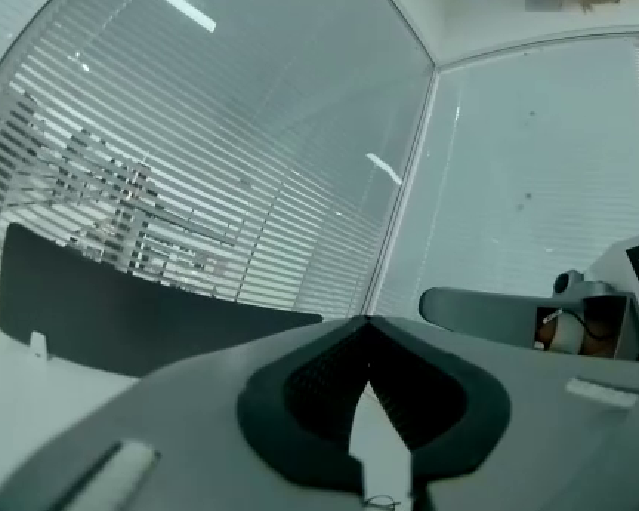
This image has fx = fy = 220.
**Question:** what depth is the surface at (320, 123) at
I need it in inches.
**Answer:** 23.2 in

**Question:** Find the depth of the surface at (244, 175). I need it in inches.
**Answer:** 20.4 in

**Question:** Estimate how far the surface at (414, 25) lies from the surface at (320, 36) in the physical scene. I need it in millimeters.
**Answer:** 662 mm

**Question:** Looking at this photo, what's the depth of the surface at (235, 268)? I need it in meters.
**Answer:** 0.558 m

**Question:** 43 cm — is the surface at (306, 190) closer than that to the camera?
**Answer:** no

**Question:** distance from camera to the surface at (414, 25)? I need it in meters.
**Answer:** 0.672 m

